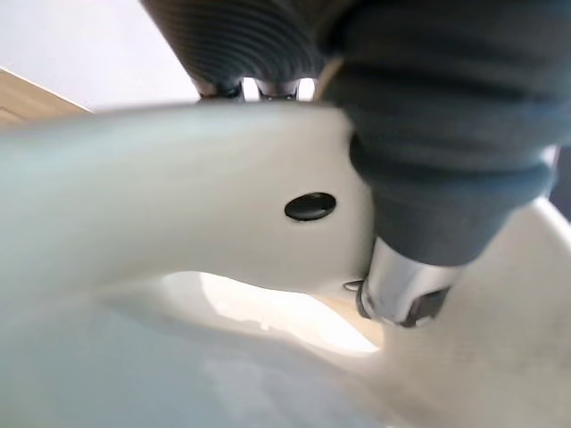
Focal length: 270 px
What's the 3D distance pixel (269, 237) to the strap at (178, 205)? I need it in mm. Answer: Approx. 27 millimetres
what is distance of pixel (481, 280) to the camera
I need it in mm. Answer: Approx. 72 millimetres
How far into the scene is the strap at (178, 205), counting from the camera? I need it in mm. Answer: Approx. 63 millimetres
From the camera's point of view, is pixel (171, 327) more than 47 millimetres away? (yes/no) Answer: Yes
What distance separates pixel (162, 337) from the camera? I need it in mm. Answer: Approx. 104 millimetres
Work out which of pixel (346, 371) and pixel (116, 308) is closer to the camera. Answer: Pixel (116, 308)
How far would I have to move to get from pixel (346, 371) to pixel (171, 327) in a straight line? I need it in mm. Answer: Approx. 75 millimetres
